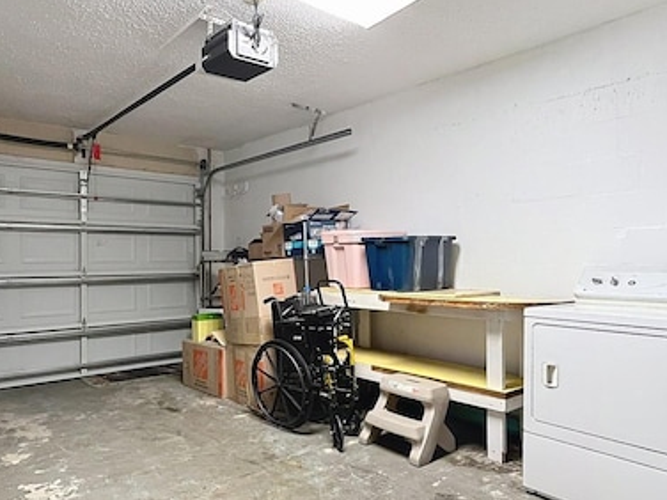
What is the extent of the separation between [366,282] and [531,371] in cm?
155

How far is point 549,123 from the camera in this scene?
3.33m

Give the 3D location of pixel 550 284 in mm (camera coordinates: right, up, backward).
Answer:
(1343, -230, -3297)

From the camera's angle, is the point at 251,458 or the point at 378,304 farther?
the point at 378,304

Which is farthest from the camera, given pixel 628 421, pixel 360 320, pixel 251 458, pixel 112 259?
pixel 112 259

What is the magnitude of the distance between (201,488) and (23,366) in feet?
10.2

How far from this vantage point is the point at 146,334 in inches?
209

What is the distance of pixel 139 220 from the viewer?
5.29m

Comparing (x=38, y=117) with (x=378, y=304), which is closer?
(x=378, y=304)

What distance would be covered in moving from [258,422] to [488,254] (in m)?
2.03

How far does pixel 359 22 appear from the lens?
275 centimetres

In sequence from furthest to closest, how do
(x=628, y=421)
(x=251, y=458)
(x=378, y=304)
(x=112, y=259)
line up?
1. (x=112, y=259)
2. (x=378, y=304)
3. (x=251, y=458)
4. (x=628, y=421)

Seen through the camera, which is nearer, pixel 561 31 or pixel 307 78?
pixel 561 31

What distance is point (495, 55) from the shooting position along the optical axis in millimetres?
3491

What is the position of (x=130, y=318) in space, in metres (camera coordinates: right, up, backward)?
(-2.26, -0.76, -5.17)

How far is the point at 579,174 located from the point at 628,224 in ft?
1.34

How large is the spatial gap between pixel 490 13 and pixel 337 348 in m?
2.20

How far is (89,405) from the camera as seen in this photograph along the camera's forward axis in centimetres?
381

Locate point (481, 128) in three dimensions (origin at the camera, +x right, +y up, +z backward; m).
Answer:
(1.00, 0.84, -3.65)

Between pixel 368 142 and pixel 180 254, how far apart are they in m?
2.60

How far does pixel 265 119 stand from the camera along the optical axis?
482 centimetres

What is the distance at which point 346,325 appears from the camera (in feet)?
11.2

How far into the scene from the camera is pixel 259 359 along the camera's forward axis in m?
3.63
